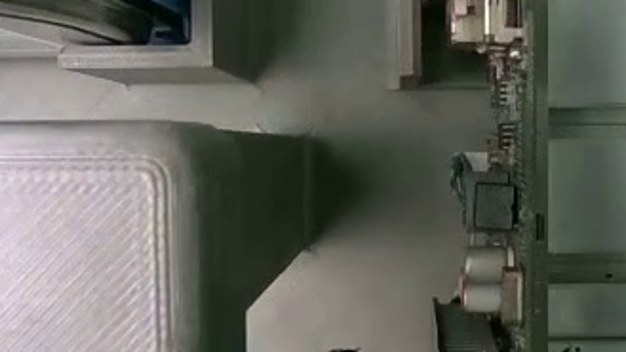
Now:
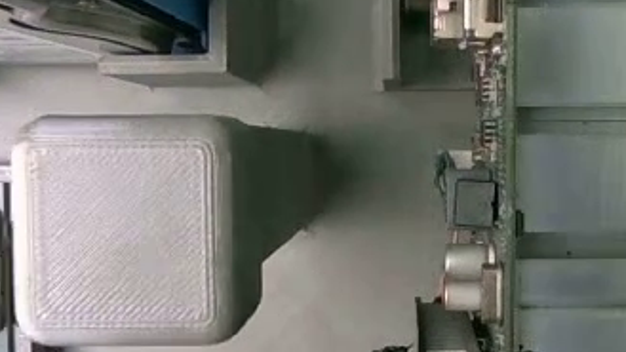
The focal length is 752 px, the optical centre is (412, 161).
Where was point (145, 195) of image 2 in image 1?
[63, 243]
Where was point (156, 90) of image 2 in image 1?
[133, 88]
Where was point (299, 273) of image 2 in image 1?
[301, 299]
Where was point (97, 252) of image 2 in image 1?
out of view
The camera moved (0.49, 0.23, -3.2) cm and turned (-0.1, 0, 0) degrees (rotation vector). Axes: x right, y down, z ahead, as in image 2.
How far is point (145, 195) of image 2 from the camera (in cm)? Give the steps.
Same point in image 1: (63, 243)
Lens distortion: small
With the camera's turn undone = (63, 243) rotated by (0.1, 0, 0) degrees = (63, 242)
Shift in x = 63 - 145 = -82 px
Pixels from centre = 63 - 412 = -349 px
Depth = (focal length * move right - pixels from centre * move ahead) / shift = (752 * 0.49 - (-349) * (-3.2)) / (-82) = (368.48 - 1116.8) / (-82) = -748.32 / (-82) = 9.1 cm
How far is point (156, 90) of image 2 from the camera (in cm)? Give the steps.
Same point in image 1: (133, 88)
Lens distortion: small
With the camera's turn undone = (133, 88) rotated by (0.1, 0, 0) degrees = (133, 87)
Shift in x = 133 - 156 = -23 px
Pixels from centre = 133 - 412 = -279 px
Depth = (focal length * move right - pixels from centre * move ahead) / shift = (752 * 0.49 - (-279) * (-3.2)) / (-23) = (368.48 - 892.8) / (-23) = -524.32 / (-23) = 22.8 cm
